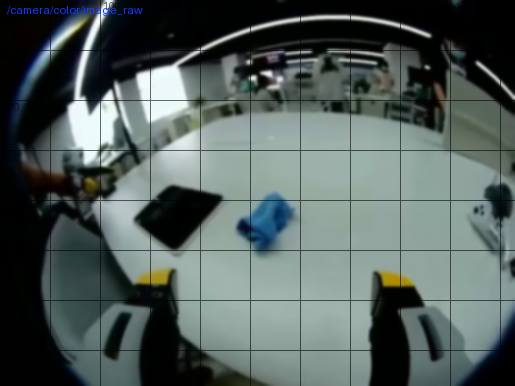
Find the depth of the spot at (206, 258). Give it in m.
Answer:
About 0.242 metres
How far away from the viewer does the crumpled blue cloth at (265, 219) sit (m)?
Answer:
About 0.251 metres
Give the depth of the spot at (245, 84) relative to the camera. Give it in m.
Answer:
About 3.578 metres
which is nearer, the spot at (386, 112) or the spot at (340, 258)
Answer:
The spot at (340, 258)
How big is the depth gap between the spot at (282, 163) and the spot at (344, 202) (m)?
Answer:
About 0.155 metres
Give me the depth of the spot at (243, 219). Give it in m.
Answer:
About 0.256 metres
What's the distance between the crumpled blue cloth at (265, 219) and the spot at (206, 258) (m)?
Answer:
About 0.112 metres
